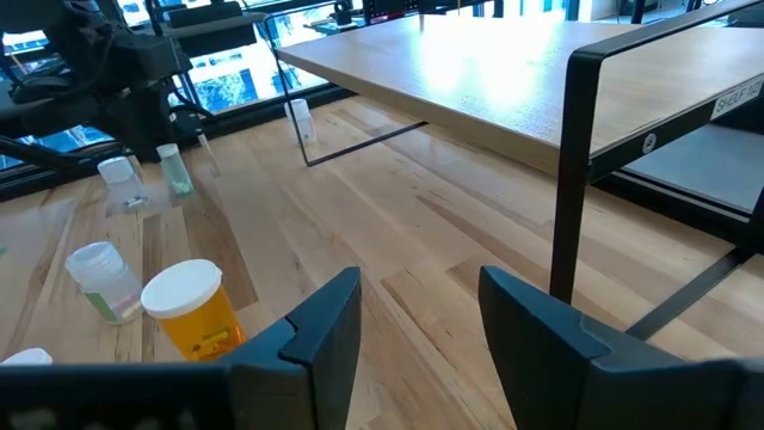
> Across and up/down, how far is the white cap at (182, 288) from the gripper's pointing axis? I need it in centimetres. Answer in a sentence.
It's 13.5 centimetres to the left and 6.6 centimetres down in the gripper's frame.
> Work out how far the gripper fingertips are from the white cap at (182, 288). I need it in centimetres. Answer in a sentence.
It measures 18.3 centimetres.
